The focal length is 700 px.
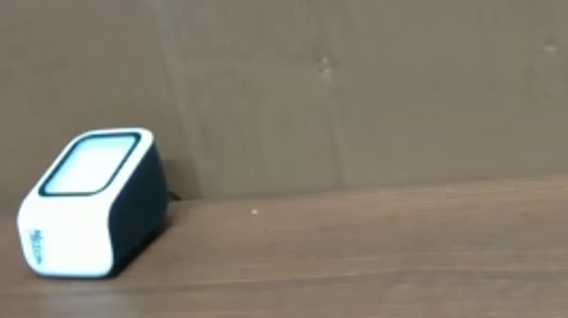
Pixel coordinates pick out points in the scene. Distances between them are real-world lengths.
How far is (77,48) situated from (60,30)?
21 millimetres

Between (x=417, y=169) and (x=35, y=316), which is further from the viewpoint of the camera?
(x=417, y=169)

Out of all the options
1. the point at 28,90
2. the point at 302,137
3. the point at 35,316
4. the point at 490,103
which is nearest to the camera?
the point at 35,316

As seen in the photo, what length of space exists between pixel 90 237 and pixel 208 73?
187 mm

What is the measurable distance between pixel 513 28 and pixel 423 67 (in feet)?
0.267

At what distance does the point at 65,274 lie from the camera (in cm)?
59.5

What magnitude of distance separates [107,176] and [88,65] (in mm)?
145

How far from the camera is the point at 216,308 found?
1.661 ft

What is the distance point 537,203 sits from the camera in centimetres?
55.7

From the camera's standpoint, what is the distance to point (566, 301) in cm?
42.0

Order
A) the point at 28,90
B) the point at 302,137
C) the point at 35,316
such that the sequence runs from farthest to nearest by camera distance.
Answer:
1. the point at 28,90
2. the point at 302,137
3. the point at 35,316

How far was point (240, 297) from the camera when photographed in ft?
1.681

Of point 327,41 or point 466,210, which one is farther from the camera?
point 327,41

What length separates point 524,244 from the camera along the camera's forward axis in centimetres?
49.7

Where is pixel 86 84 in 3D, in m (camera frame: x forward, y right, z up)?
(0.705, -0.187, 0.070)

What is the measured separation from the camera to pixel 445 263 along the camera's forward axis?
1.633ft

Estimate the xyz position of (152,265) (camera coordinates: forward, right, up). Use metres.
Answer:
(0.593, -0.108, -0.091)

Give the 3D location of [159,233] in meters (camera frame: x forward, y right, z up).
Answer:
(0.653, -0.112, -0.070)

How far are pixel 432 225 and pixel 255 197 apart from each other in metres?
0.198

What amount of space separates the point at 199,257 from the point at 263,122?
0.484 feet

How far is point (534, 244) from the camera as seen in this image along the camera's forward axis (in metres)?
0.494

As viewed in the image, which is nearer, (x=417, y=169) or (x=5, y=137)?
(x=417, y=169)

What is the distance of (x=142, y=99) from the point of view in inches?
27.27
